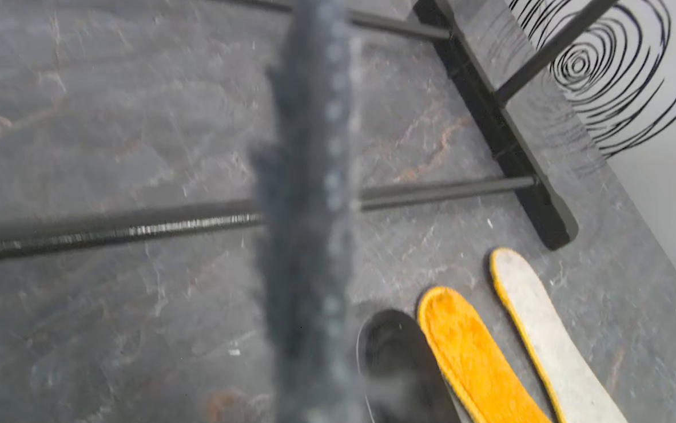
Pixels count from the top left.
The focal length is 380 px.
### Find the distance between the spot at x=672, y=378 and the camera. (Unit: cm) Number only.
41.9

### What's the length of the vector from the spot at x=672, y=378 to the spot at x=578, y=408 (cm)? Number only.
19.4

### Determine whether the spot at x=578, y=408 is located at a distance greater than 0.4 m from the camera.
No

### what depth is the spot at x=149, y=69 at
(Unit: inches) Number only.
10.1

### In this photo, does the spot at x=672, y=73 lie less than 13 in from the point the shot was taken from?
No

